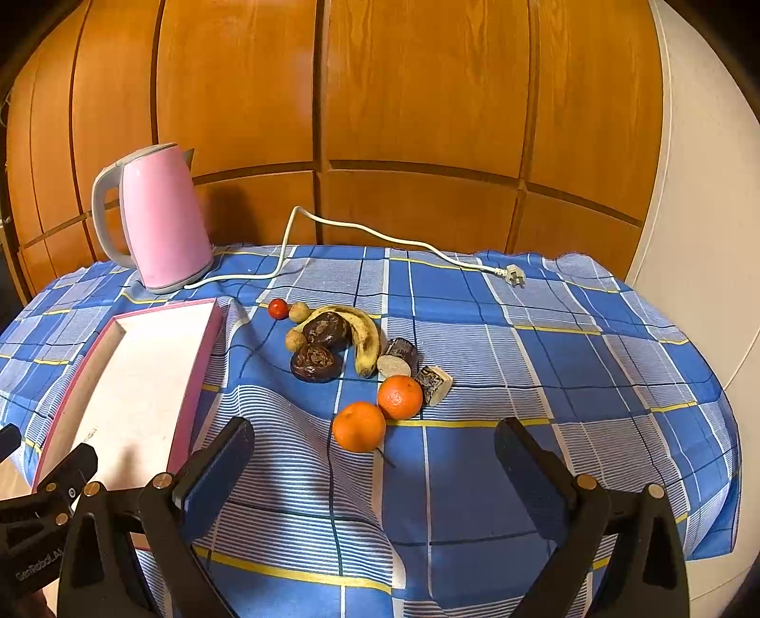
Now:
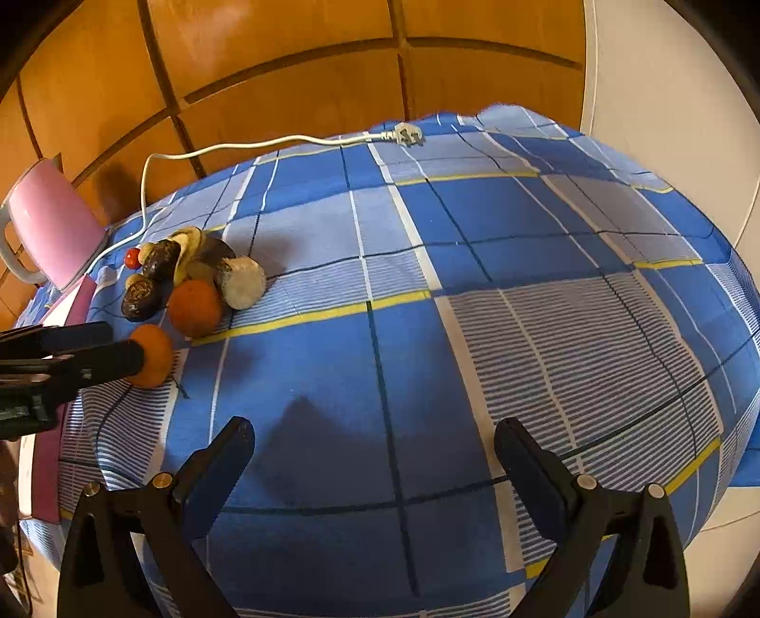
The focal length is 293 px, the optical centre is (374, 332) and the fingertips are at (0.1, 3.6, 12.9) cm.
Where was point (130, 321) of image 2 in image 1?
[300, 378]
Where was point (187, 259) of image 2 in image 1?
[376, 348]
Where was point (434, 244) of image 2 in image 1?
[546, 386]
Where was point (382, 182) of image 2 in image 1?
[505, 323]
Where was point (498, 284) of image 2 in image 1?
[580, 419]
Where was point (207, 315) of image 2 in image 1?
[415, 408]
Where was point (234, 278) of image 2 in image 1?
[442, 386]
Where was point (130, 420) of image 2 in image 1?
[346, 477]
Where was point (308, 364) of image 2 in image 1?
[489, 455]
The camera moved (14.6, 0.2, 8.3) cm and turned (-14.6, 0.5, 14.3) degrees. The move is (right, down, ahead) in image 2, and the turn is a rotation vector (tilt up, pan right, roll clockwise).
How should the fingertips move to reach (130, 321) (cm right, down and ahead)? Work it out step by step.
Match in image 1: (300, 378)
Lens distortion: too large to triangulate
Depth by eye ≈ 19.0 cm
Right of the camera ≈ -21.2 cm
Down from the camera ≈ -1.0 cm
Offset = (right, down, depth) - fingertips = (-21.2, -1.0, 19.0) - (0.1, 3.6, 12.9) = (-21.3, -4.6, 6.1) cm
Would the fingertips close on that exact spot? no
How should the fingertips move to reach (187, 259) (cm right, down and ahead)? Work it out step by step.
Match in image 1: (376, 348)
Lens distortion: too large to triangulate
Depth by eye ≈ 20.0 cm
Right of the camera ≈ -15.3 cm
Down from the camera ≈ -6.0 cm
Offset = (right, down, depth) - fingertips = (-15.3, -6.0, 20.0) - (0.1, 3.6, 12.9) = (-15.4, -9.6, 7.1) cm
Would the fingertips close on that exact spot? no
